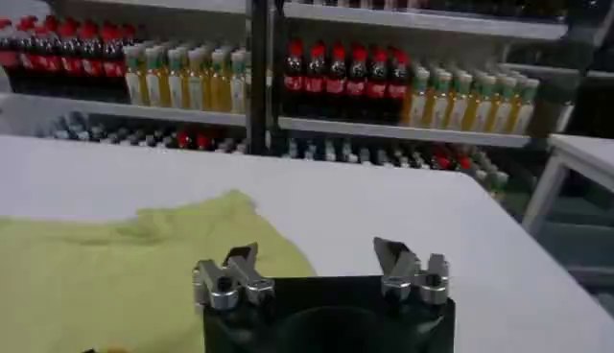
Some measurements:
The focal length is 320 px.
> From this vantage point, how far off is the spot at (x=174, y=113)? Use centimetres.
Its depth is about 110cm.
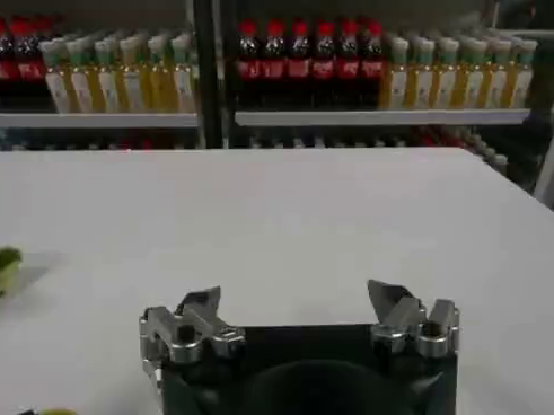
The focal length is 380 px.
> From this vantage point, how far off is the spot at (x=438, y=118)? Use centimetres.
Its depth is about 110cm.
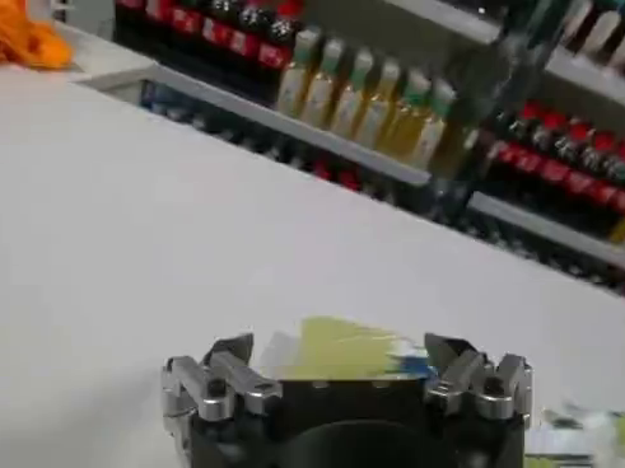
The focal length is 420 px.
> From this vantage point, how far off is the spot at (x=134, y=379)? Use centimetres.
Its depth is about 22cm.
